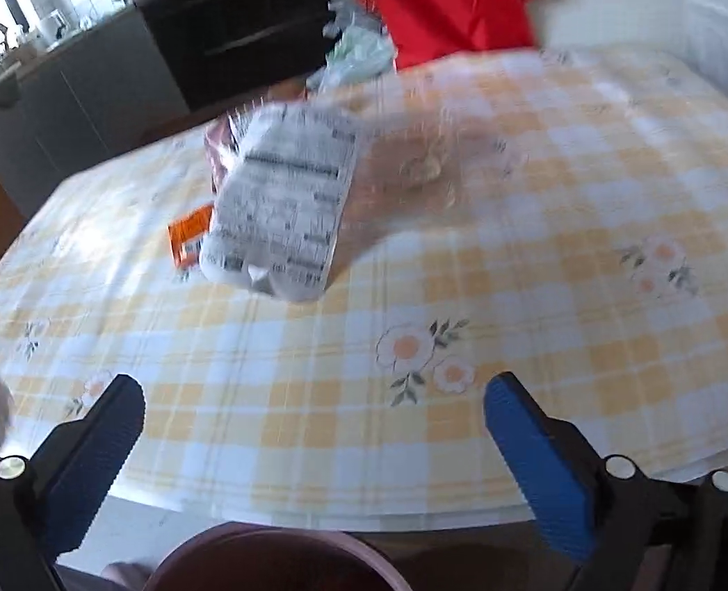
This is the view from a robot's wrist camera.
**Question:** What distance separates the surface at (21, 428) from the camera? Roughly is fine.
**Answer:** 307mm, roughly.

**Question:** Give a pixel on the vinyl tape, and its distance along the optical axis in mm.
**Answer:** I can't find the vinyl tape in this picture.

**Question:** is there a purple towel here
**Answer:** No

**Question:** How far off is the table at pixel (557, 244) from whoever took this picture? Roughly is fine.
**Answer:** I'd estimate 306mm.

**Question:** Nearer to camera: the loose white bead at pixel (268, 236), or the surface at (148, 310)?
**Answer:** No loose white bead in view, so I can't say.

